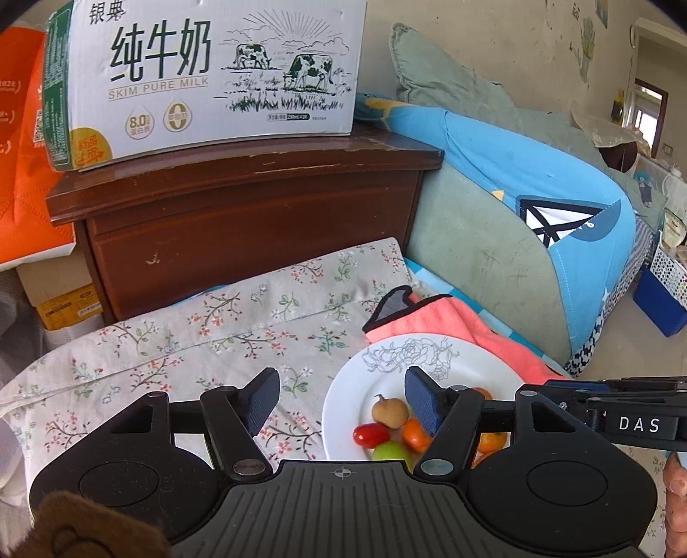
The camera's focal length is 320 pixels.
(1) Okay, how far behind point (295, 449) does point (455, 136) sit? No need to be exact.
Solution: 17 cm behind.
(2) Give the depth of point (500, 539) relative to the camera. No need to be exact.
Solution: Approximately 4 cm.
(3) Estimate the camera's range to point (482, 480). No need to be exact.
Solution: About 5 cm.
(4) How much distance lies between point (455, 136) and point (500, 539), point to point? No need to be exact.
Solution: It's about 47 cm.
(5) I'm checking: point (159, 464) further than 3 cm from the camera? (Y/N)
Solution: Y
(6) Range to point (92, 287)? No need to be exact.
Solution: Estimated at 37 cm.
